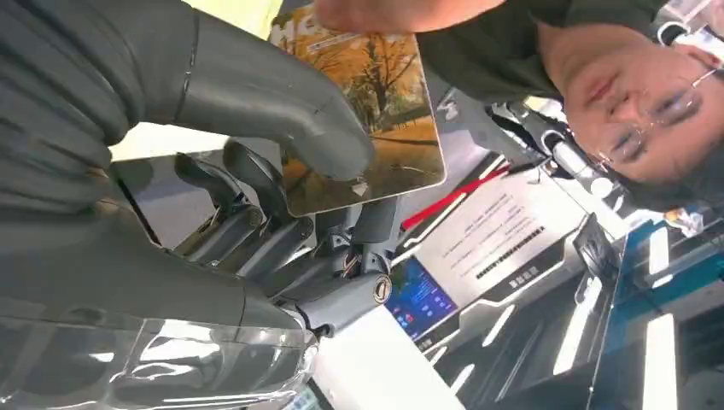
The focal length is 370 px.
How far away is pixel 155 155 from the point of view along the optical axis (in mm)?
618
